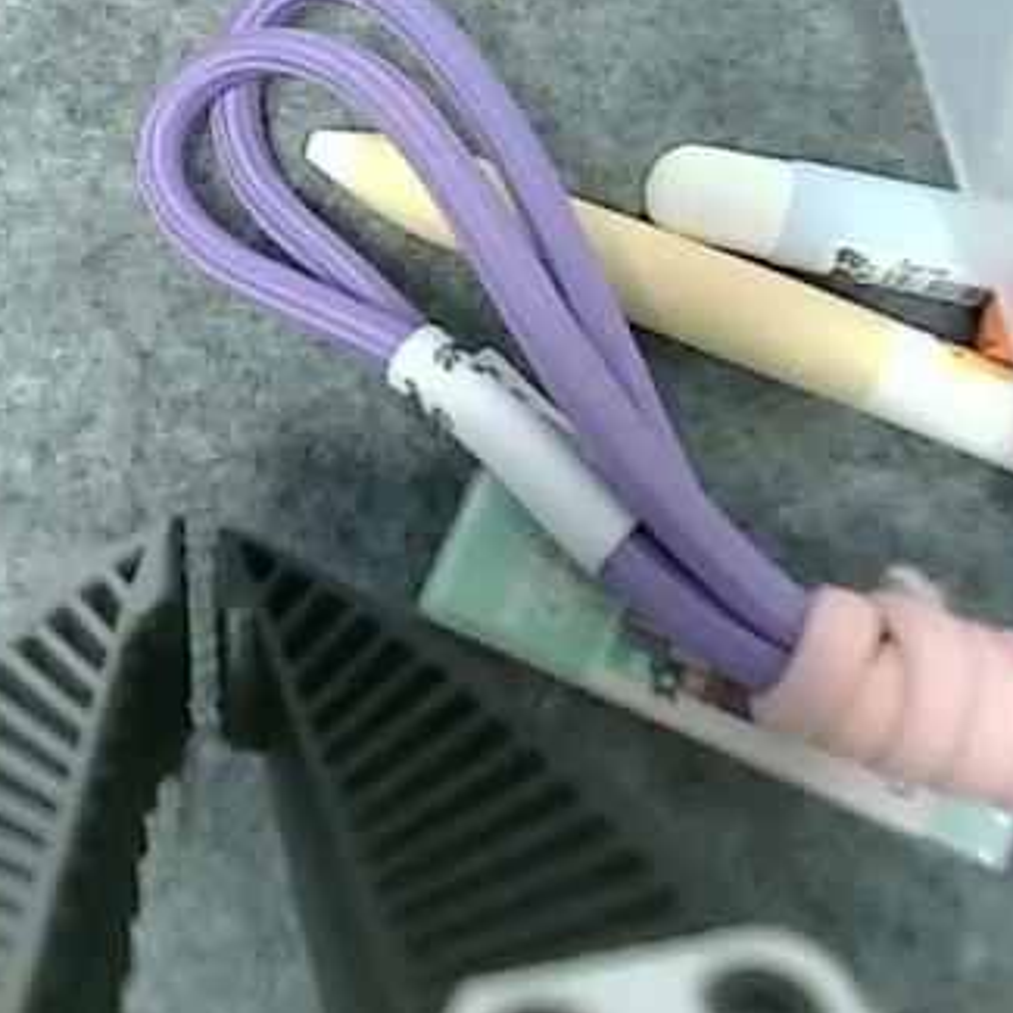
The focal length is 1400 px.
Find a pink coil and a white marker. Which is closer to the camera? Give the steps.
Pink coil: at (939, 699), depth ≈ 11.9 cm
White marker: at (808, 216), depth ≈ 16.1 cm
Comparison: 11.9 < 16.1
Closer: pink coil
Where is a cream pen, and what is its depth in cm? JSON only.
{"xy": [730, 310], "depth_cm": 15.7}
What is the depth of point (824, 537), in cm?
15.7
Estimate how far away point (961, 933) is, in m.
0.145
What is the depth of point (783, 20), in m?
0.176
